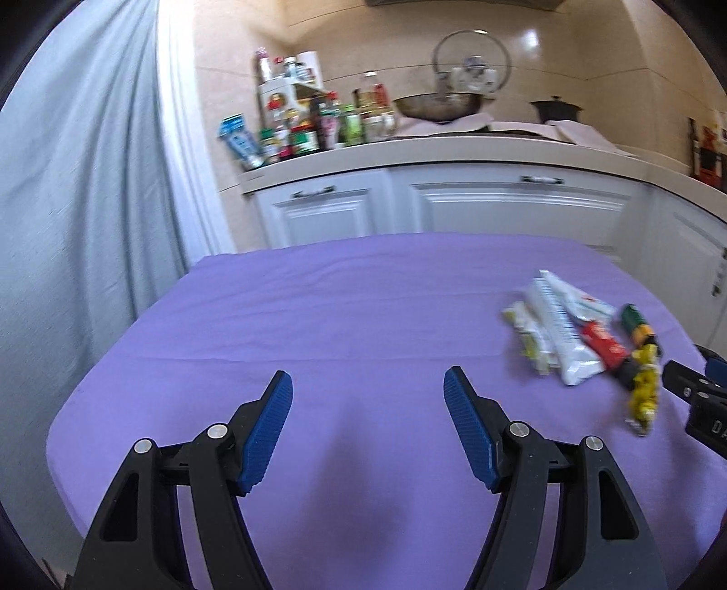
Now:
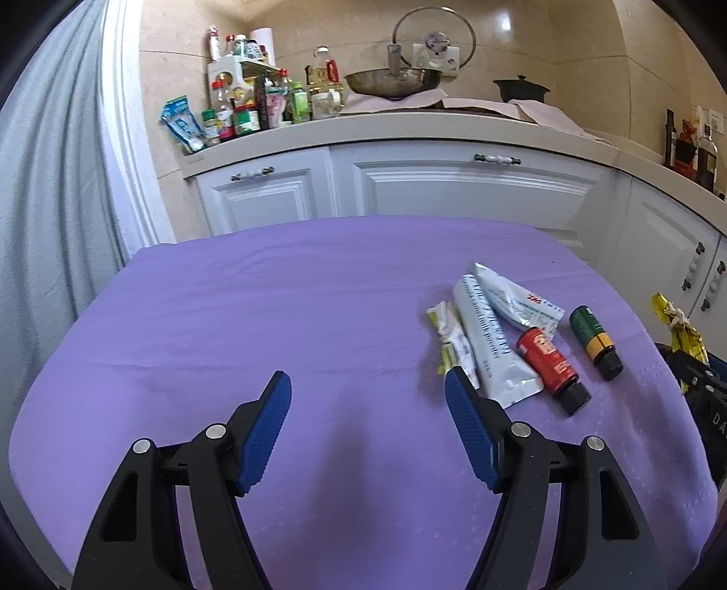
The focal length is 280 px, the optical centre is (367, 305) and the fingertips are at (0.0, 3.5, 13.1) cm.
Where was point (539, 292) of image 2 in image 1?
[591, 295]
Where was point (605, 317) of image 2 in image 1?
[646, 314]
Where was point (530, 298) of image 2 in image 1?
[586, 298]
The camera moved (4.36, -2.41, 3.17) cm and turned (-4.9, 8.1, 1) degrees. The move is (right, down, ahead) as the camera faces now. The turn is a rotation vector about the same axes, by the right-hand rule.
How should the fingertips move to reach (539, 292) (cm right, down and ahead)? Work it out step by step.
In image 1: (591, 295)
Lens distortion: too large to triangulate
Depth ≈ 24.7 cm
Right of the camera ≈ 17.6 cm
Down from the camera ≈ -1.2 cm
Offset = (right, down, depth) - fingertips = (17.6, -1.2, 24.7) - (0.0, 3.5, 13.1) = (17.6, -4.7, 11.6) cm
If I closed now, would that point be between the fingertips? no
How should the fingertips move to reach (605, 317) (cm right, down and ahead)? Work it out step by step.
In image 1: (646, 314)
Lens distortion: noticeable, but triangulation still works here
Without the rotation = (646, 314) rotated by (4.9, -8.1, -1) degrees = (577, 286)
Disparity in y = 286 - 317 = -31 px
Pixels from centre = 286 - 305 = -19 px
Depth = (focal length × move down - pixels from centre × move ahead) / disparity = (280 × (-2.41) - (-19) × 3.17) / (-31) = (-674.8 - (-60.23)) / (-31) = -614.57 / (-31) = 19.8 cm
Right of the camera ≈ 23.2 cm
Down from the camera ≈ 1.3 cm
Offset = (right, down, depth) - fingertips = (23.2, 1.3, 19.8) - (0.0, 3.5, 13.1) = (23.2, -2.2, 6.7) cm
If I closed now, would that point be between the fingertips? no
